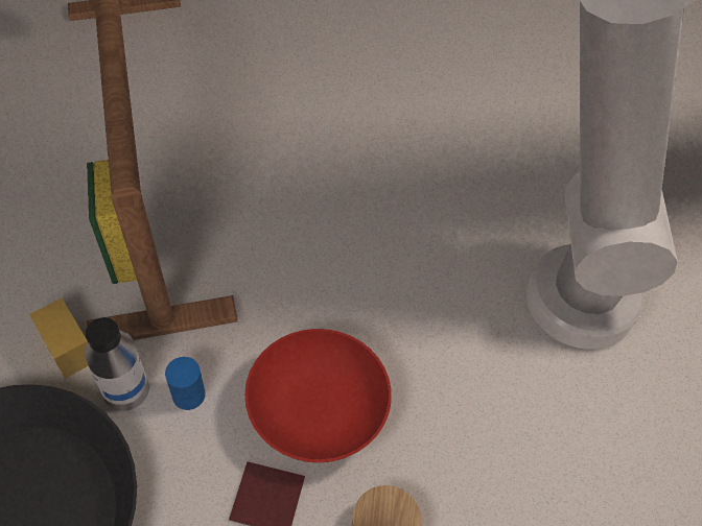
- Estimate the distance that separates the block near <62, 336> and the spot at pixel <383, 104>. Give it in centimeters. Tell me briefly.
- Best guess: 51.7 cm.
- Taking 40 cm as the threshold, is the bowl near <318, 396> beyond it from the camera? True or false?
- True.
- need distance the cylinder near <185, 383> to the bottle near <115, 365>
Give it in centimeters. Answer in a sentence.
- My estimate is 7.2 cm.
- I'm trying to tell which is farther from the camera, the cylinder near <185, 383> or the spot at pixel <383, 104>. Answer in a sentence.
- The spot at pixel <383, 104> is more distant.
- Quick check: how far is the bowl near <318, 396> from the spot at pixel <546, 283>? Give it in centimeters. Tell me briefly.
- About 27.7 cm apart.
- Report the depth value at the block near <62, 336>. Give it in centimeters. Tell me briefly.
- Close to 83.3 cm.
